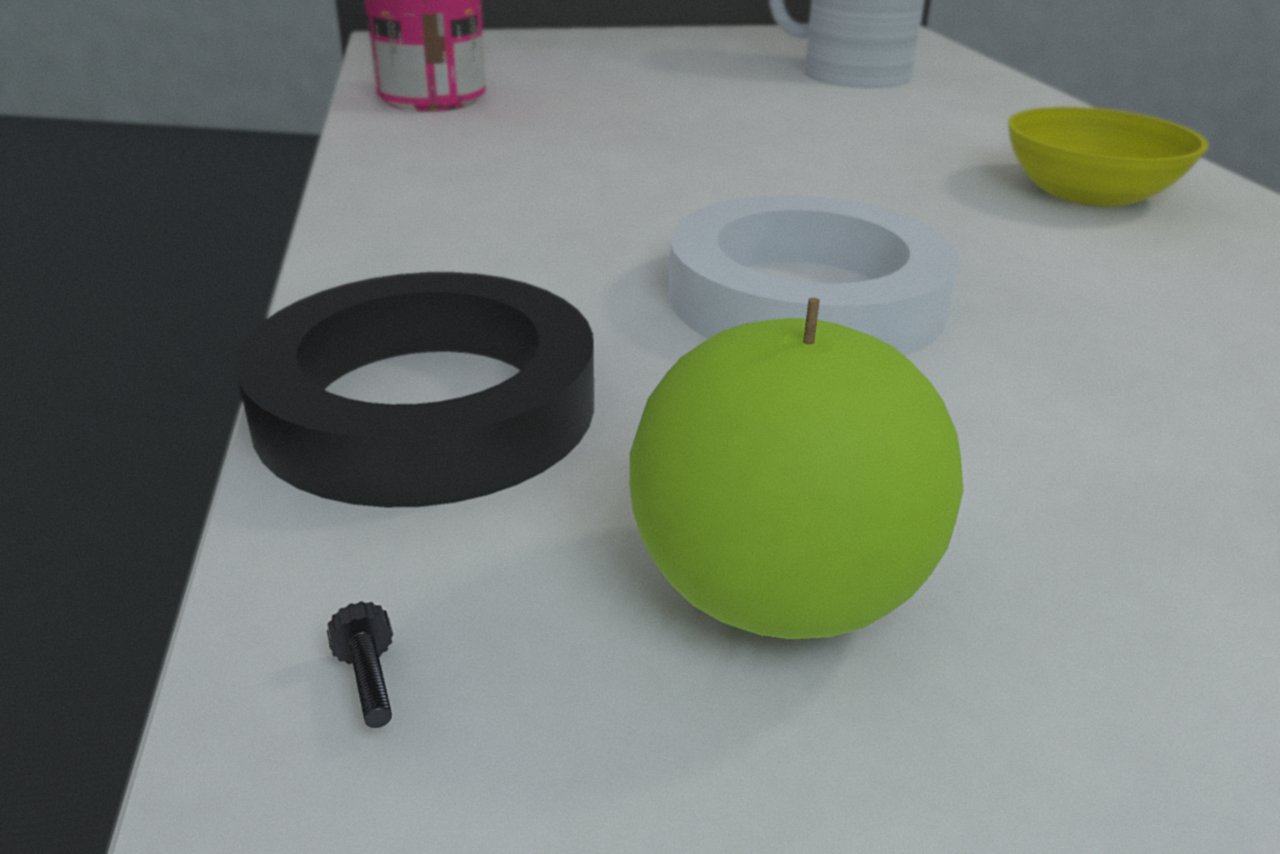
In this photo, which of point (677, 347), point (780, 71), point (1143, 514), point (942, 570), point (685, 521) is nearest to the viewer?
point (685, 521)

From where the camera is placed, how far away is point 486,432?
276 mm

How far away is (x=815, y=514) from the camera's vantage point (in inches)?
7.78

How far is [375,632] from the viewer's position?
22.7 cm

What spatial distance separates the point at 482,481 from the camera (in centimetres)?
28.3

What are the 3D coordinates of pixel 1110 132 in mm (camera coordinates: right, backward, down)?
(259, -541, -162)

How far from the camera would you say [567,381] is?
29.6cm

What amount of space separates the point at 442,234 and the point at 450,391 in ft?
0.47

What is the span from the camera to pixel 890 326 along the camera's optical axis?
353mm

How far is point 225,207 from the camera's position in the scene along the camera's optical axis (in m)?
2.68

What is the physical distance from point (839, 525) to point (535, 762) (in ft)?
0.27

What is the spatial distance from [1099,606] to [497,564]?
156mm

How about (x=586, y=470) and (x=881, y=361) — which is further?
(x=586, y=470)

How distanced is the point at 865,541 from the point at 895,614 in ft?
0.19

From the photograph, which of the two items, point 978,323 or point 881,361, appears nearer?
point 881,361

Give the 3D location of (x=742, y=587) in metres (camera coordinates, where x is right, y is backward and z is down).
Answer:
(0.022, -0.208, 0.034)

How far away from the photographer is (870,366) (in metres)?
0.21

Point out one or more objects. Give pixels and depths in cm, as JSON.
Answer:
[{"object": "bolt", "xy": [363, 647], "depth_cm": 22.2}]
